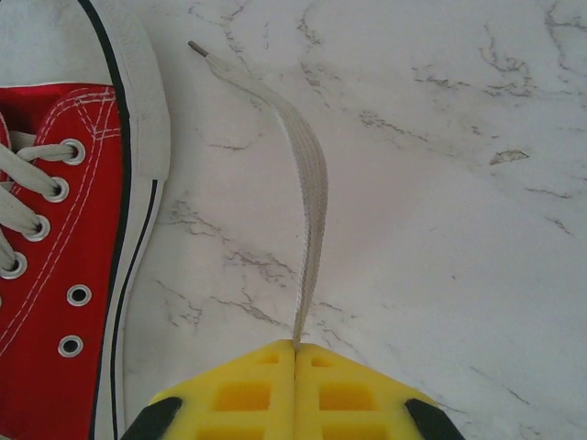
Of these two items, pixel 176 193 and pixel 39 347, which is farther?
pixel 176 193

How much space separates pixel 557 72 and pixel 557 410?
135mm

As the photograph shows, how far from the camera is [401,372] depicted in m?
0.152

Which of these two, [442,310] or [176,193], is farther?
[176,193]

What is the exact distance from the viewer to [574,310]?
0.141m

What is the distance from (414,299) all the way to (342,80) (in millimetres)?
100

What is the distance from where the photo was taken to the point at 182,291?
0.169 meters

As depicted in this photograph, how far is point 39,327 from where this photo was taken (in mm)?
132

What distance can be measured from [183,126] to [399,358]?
14.3cm

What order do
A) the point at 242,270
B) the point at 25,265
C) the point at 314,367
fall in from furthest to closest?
the point at 242,270, the point at 25,265, the point at 314,367

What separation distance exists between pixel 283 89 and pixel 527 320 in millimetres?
142

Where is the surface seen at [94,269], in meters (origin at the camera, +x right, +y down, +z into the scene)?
(-0.077, 0.018, 0.139)

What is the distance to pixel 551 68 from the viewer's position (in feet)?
0.476

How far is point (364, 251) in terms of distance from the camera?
0.511 ft

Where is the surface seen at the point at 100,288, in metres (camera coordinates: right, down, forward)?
(-0.076, 0.026, 0.141)

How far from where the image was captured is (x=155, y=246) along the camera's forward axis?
17.2cm

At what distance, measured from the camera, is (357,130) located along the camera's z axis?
15.8cm

